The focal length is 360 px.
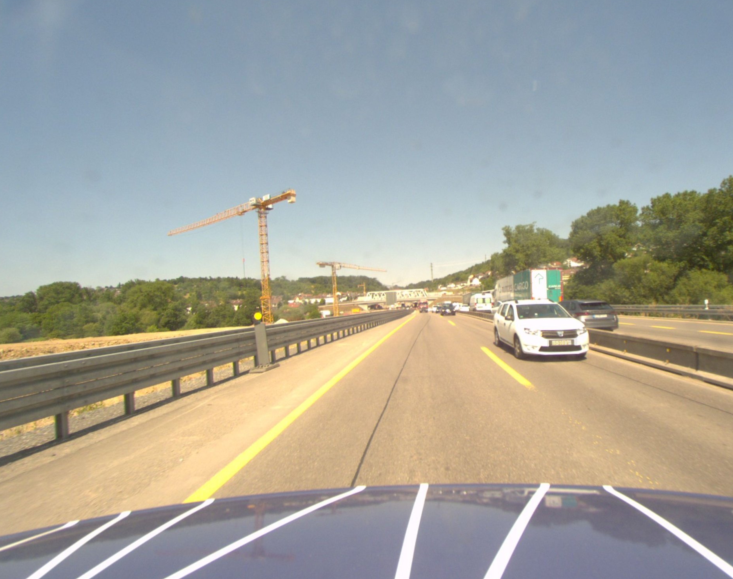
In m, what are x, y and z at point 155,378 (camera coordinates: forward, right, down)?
(6.53, -3.39, 1.50)

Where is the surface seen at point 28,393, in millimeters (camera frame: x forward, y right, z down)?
(4830, -3837, 1232)

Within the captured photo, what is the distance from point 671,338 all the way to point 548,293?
1598cm

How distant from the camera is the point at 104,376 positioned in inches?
227

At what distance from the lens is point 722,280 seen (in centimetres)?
5475

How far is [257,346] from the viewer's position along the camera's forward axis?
9.55 metres

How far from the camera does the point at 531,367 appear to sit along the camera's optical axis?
7.75m

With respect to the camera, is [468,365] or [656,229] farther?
[656,229]

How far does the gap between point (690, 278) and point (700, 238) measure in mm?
8761

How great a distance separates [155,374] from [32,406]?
1.80 metres

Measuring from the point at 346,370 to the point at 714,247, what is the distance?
87.9 meters

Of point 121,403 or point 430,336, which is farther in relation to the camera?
point 430,336

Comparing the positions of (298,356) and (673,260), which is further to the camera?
(673,260)

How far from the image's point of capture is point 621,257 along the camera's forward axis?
68.1m

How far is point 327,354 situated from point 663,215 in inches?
3447

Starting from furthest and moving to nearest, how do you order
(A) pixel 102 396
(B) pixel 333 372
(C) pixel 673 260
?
(C) pixel 673 260 > (B) pixel 333 372 > (A) pixel 102 396

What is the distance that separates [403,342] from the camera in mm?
15001

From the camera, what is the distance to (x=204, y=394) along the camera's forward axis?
7867 millimetres

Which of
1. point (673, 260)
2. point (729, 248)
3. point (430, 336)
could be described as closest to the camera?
point (430, 336)

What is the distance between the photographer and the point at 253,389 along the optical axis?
7822mm

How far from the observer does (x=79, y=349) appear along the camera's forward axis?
1420 centimetres

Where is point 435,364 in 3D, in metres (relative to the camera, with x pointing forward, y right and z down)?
(8.80, 1.82, 1.92)

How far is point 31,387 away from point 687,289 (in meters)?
85.0
